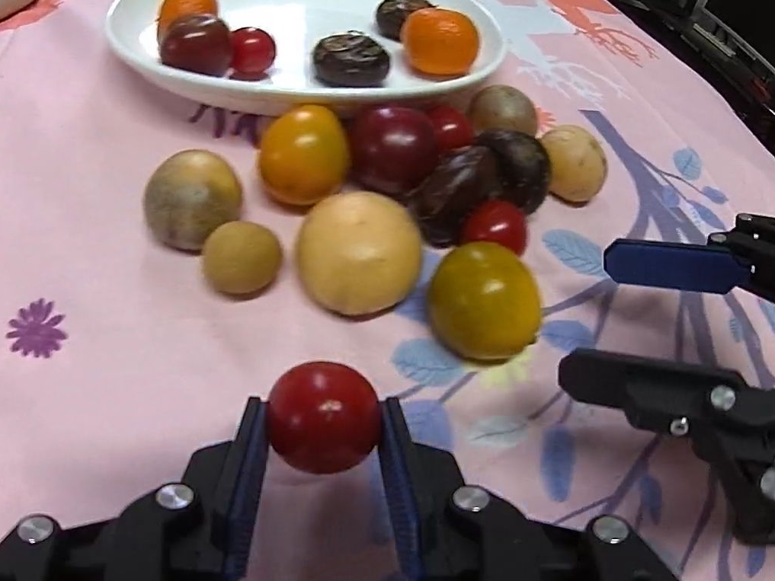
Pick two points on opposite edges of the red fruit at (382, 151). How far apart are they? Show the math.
True span ~ 3.7 cm
Edge pixels: (350, 151), (438, 151)
Apparent span = 438 - 350 = 88 px
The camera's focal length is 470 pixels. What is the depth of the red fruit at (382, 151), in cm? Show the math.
Distance = focal length * true span / apparent span = 470 * 3.7 / 88 = 19.8 cm
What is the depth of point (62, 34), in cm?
27.0
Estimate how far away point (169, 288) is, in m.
0.17
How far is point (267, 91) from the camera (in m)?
0.18
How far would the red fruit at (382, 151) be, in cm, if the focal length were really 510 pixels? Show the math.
Distance = focal length * true span / apparent span = 510 * 3.7 / 88 = 21.4 cm
